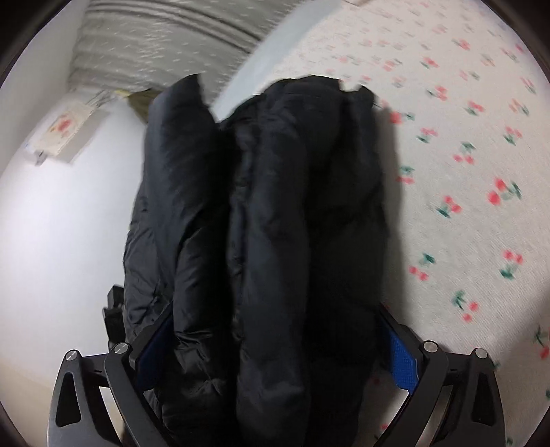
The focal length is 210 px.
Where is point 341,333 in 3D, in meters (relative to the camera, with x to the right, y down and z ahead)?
(0.028, 0.040, 0.084)

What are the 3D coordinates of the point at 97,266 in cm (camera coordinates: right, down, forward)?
(-136.1, 20.5, 120.3)

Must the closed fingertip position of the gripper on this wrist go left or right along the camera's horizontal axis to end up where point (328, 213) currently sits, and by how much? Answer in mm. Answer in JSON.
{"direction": "right", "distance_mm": 23}

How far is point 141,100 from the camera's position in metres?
1.691

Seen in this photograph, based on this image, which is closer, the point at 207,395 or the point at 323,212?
the point at 207,395

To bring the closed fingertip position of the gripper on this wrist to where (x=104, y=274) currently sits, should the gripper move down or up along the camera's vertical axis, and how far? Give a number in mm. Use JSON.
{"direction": "down", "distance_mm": 225}

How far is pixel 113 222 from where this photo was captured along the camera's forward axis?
139.8 cm

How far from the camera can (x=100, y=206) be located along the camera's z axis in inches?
53.03

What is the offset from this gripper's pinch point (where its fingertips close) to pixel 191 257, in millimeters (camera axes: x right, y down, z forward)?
(-37, -29, -43)

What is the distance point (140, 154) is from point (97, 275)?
1.293 m

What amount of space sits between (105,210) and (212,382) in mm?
1941

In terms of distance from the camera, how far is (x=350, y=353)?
0.270 feet

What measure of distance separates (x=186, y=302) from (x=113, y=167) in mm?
2198

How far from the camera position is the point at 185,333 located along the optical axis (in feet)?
0.263

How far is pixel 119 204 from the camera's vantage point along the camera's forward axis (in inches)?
58.20

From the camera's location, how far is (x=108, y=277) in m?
1.233

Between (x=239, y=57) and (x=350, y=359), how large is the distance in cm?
245.0

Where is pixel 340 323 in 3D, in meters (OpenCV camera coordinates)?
(0.027, 0.036, 0.084)

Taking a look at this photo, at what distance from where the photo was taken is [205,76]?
1.744 meters

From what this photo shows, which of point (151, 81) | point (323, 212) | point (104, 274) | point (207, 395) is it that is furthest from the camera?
point (151, 81)

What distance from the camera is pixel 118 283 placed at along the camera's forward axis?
1268mm

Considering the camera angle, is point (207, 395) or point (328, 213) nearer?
point (207, 395)

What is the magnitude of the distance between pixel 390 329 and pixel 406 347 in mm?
16

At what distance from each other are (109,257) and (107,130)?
143.5 centimetres

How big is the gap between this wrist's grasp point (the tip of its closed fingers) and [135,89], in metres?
3.015

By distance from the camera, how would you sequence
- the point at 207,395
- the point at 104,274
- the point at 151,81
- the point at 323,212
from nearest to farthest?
the point at 207,395, the point at 323,212, the point at 104,274, the point at 151,81
